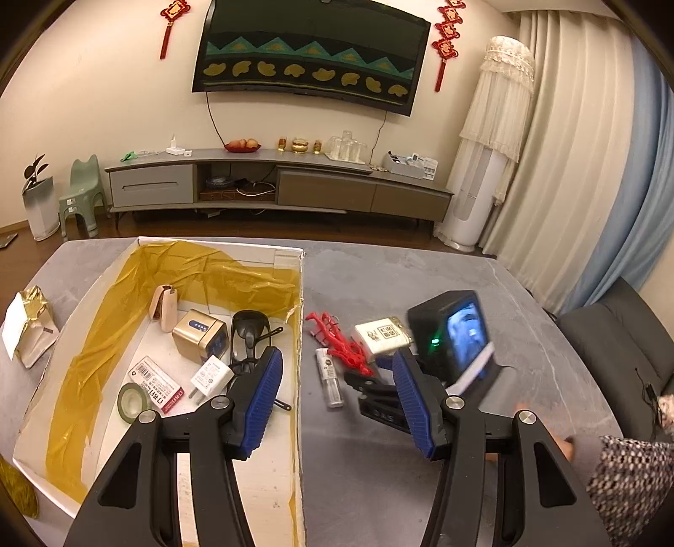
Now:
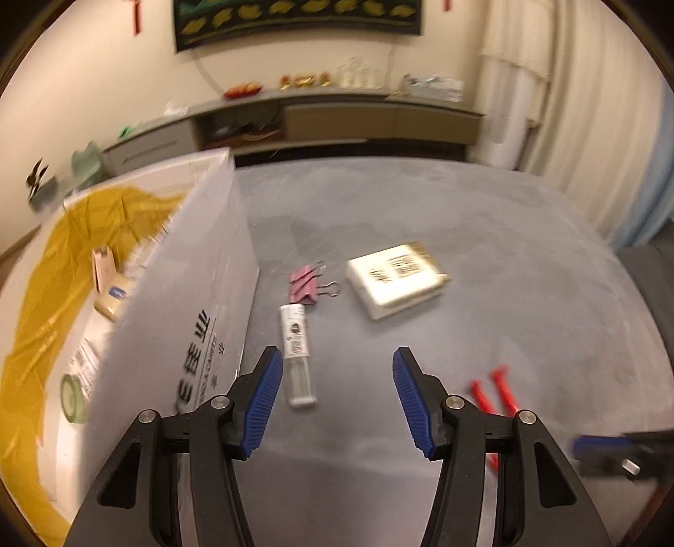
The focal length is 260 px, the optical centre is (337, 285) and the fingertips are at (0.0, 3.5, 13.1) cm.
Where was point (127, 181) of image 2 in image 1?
[216, 245]
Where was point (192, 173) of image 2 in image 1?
[274, 256]
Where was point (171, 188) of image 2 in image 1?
[254, 262]
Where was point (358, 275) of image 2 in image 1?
[360, 335]
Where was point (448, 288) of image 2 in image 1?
[413, 346]
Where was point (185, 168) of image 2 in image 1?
[271, 252]
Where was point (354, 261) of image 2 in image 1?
[357, 326]
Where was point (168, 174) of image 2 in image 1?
[254, 251]
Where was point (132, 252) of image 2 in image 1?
[194, 296]
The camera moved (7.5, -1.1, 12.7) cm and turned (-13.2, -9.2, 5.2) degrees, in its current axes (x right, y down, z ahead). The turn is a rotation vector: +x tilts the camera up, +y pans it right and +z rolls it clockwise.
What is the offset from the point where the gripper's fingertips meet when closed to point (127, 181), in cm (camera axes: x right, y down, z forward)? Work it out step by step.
Match in image 1: (216, 245)
Lens distortion: too large to triangulate
Depth by eye ≈ 14.9 cm
Right of the camera ≈ -17.3 cm
Down from the camera ≈ -8.5 cm
From the fingertips = (right, down, depth) - fingertips = (-17.3, -8.5, 14.9) - (0.0, 3.5, 13.1) = (-17.3, -12.0, 1.8) cm
Would the fingertips close on that exact spot? no
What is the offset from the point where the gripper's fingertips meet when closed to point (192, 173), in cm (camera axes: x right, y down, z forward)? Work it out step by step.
Match in image 1: (274, 256)
Lens distortion: too large to triangulate
Depth by eye ≈ 15.4 cm
Right of the camera ≈ -10.4 cm
Down from the camera ≈ -8.1 cm
From the fingertips = (right, down, depth) - fingertips = (-10.4, -8.1, 15.4) - (0.0, 3.5, 13.1) = (-10.4, -11.6, 2.3) cm
Would the fingertips close on that exact spot? no
